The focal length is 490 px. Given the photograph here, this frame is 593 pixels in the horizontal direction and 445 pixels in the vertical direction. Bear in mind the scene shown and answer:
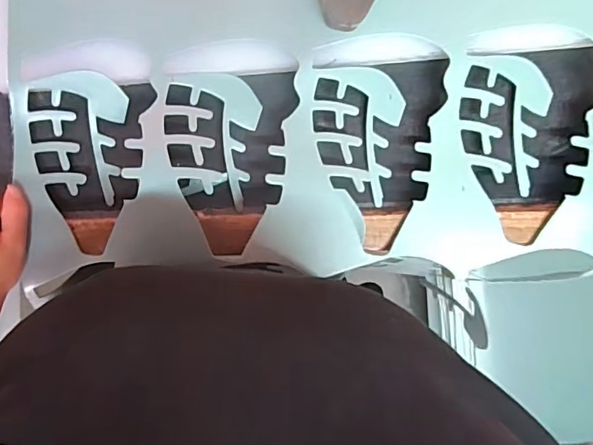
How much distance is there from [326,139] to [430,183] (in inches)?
3.90

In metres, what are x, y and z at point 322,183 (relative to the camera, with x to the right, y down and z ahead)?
(0.019, -0.036, 0.431)

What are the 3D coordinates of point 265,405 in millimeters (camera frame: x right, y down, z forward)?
(-15, 75, 218)

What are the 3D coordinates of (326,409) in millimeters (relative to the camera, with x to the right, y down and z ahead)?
(10, 76, 223)

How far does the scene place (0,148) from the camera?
40.4 cm

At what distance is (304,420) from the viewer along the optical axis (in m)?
0.217

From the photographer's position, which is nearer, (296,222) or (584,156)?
(296,222)

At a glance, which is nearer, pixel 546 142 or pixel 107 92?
pixel 107 92

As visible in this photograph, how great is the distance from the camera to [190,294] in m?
0.270

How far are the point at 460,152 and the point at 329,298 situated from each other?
0.799 ft

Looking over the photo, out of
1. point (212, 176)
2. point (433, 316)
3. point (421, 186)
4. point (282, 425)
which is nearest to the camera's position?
point (282, 425)

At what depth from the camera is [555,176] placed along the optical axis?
486 mm

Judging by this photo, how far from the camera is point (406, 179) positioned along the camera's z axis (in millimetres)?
463

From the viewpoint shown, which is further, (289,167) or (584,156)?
(584,156)

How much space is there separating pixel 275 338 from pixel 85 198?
251 millimetres

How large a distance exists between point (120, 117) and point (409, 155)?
0.264 meters

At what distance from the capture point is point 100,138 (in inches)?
16.67

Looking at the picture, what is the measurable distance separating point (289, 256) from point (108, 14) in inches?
10.54

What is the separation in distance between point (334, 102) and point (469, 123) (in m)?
0.122

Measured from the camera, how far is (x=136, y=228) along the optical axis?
1.255ft

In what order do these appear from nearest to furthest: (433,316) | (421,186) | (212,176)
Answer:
(212,176), (421,186), (433,316)

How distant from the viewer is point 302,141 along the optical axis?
0.432 metres

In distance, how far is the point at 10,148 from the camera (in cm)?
40.0
